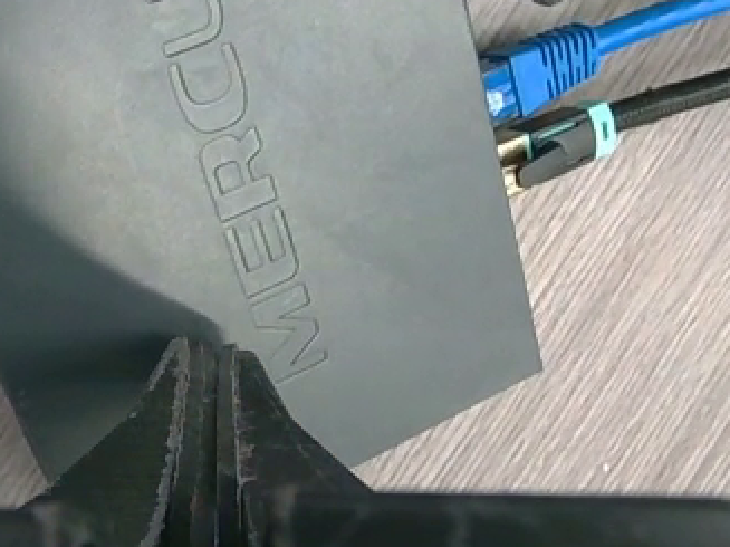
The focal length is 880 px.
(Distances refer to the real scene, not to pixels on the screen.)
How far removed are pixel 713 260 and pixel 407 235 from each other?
0.373 ft

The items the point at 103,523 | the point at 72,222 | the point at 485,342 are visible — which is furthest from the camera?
the point at 485,342

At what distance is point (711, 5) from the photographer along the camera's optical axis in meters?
0.20

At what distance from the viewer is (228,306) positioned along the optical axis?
5.94 inches

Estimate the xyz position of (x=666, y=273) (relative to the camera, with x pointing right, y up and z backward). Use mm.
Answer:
(75, 0, -236)

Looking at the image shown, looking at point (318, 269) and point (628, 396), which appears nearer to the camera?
point (318, 269)

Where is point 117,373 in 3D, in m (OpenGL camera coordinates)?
(-0.042, -0.017, -0.144)

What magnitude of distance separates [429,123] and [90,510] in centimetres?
10.3

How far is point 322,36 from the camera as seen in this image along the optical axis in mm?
146

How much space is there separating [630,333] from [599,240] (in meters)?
0.03

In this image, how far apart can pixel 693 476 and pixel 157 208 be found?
0.611 ft

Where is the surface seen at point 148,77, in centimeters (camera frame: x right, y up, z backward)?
(-3.4, 3.1, -13.4)

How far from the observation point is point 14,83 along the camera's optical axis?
125 millimetres

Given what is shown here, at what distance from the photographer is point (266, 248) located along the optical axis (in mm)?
152

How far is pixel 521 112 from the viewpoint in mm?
183

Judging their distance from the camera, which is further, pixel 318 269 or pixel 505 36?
pixel 505 36

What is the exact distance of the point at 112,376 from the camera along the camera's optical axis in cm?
14.4

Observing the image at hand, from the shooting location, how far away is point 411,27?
6.05 inches

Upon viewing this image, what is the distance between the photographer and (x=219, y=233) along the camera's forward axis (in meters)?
0.15

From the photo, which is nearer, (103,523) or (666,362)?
(103,523)

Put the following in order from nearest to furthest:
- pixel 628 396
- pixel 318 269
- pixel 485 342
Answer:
pixel 318 269
pixel 485 342
pixel 628 396

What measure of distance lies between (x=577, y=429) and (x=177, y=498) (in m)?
0.17

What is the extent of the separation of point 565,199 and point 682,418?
7.9 cm
